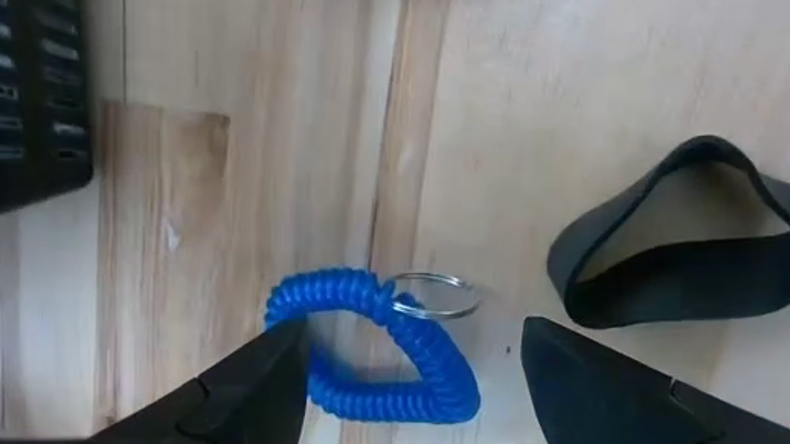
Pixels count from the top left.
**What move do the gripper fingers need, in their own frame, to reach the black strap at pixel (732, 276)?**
right by 2.6 inches, up by 0.7 inches and back by 0.1 inches

